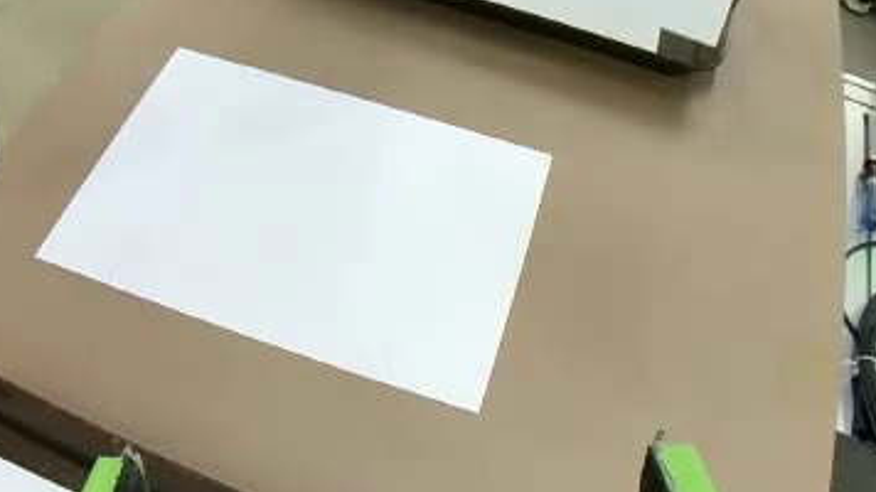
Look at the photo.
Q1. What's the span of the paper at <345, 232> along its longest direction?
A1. Estimated 29.3 centimeters.

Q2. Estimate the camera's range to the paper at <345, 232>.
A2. Its depth is about 57.6 centimeters.

